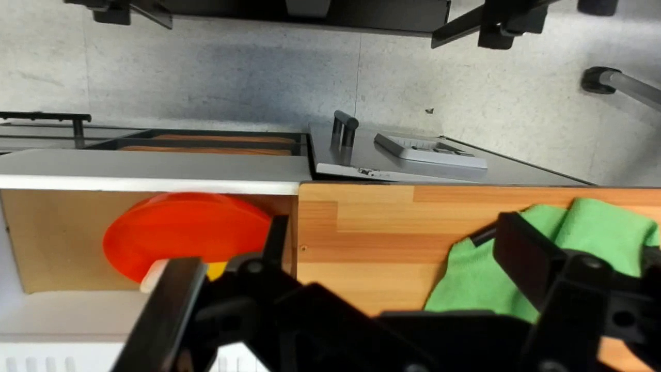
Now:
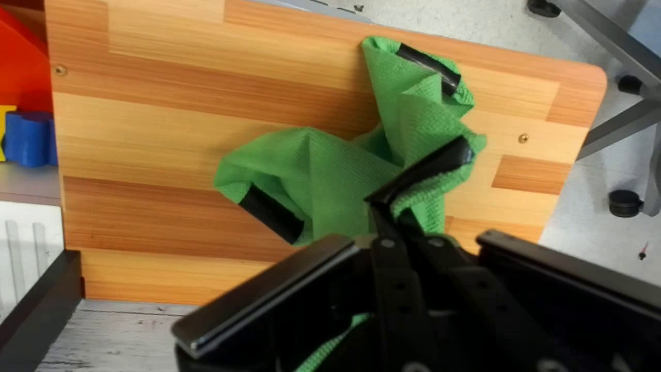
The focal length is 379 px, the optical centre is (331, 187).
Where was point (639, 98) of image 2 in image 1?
out of view
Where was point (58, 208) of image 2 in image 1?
hidden
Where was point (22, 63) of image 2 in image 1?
[251, 234]
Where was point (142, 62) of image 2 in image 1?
[358, 235]
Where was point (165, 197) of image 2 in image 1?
hidden
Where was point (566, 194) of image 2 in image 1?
hidden
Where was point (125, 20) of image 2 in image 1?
[349, 210]
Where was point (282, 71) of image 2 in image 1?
[456, 227]
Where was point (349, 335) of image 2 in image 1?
on the gripper
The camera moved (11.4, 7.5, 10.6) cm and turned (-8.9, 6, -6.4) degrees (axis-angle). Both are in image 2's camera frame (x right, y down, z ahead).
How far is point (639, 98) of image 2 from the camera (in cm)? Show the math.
Same point in image 1: out of view, so can't triangulate
Depth by eye ~ 95.4 cm
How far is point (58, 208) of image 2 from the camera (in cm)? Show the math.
Same point in image 1: hidden, so can't triangulate
Depth by eye ~ 29.1 cm
